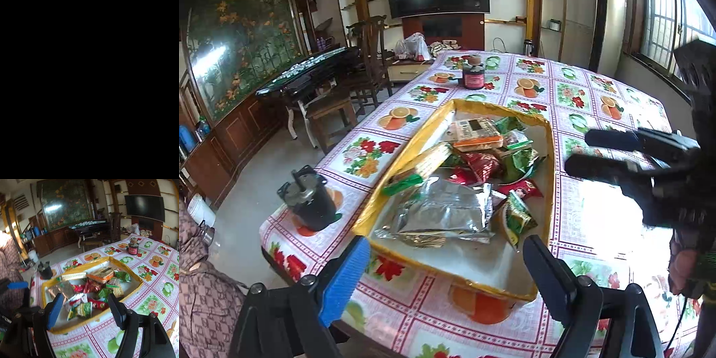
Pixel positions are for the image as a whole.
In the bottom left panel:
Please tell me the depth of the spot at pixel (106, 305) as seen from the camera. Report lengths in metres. 0.208m
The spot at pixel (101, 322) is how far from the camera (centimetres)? 18.2cm
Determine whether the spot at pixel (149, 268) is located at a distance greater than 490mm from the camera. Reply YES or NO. NO
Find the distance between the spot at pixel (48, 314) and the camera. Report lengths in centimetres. 6.8cm
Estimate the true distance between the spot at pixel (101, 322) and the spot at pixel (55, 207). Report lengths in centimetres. 322.2cm
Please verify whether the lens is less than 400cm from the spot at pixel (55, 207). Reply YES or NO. YES
